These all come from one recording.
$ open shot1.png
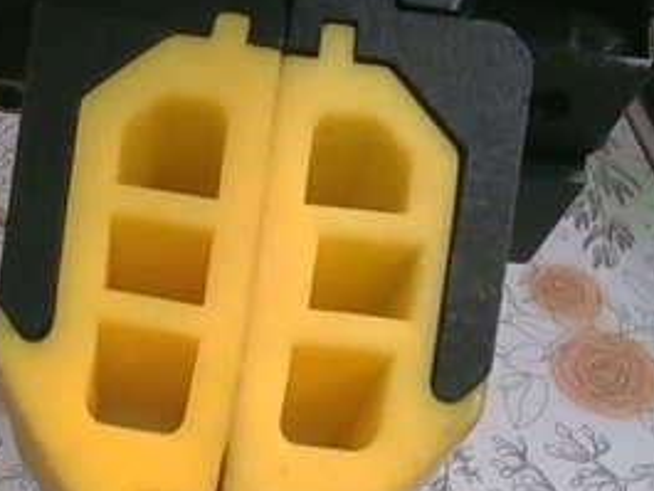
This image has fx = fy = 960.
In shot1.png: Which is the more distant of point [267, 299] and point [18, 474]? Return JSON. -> {"estimate": "point [18, 474]"}
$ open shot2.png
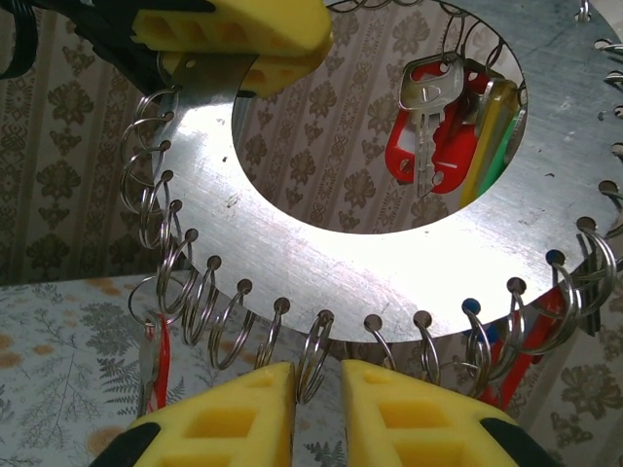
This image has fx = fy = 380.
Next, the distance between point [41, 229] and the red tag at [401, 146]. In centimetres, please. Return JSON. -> {"estimate_cm": 73.0}
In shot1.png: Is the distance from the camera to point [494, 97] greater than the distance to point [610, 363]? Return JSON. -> {"estimate": false}
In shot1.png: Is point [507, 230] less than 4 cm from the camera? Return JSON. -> {"estimate": false}
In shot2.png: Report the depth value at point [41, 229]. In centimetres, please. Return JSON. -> {"estimate_cm": 66.6}
